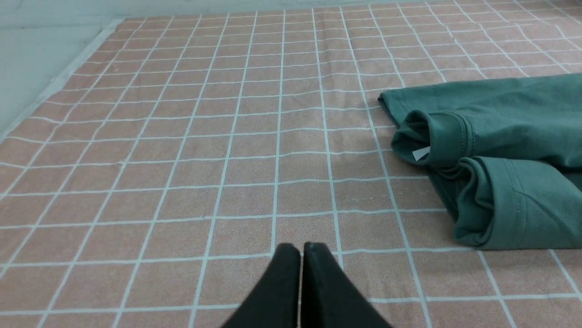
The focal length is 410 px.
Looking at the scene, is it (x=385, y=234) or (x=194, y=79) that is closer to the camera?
(x=385, y=234)

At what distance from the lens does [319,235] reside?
309mm

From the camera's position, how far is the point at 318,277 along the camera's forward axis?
94 millimetres

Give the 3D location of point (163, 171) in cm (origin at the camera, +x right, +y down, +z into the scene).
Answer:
(-11.9, 0.2, 37.7)

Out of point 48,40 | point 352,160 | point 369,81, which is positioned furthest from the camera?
point 48,40

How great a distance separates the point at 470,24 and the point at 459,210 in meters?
0.44

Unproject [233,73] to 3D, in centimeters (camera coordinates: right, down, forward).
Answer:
(-7.7, -12.3, 52.5)

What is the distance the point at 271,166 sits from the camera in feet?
1.23

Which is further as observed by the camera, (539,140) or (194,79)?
(194,79)

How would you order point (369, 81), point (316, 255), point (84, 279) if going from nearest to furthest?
1. point (316, 255)
2. point (84, 279)
3. point (369, 81)

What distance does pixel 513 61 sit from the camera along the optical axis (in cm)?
51.9

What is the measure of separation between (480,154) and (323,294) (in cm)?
25.8

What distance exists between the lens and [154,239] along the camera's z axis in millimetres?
313

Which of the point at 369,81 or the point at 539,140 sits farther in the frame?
the point at 369,81

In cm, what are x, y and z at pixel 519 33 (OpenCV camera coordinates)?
(32.1, -19.4, 58.7)

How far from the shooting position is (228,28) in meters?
0.64

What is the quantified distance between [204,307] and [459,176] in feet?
0.67

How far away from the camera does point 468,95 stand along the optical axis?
17.11 inches

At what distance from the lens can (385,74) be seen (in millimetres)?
506

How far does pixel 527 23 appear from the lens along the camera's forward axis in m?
0.62

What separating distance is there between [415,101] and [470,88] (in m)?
0.06

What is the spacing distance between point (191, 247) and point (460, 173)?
0.679 ft

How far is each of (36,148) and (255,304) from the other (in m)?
0.41
